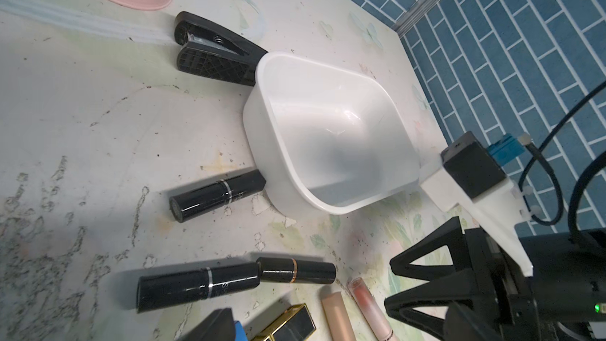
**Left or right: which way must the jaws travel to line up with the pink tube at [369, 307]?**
right

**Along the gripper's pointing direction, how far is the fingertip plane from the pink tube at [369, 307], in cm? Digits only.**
11.2

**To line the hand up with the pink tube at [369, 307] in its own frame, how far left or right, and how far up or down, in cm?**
3.3 right and 15.2 down

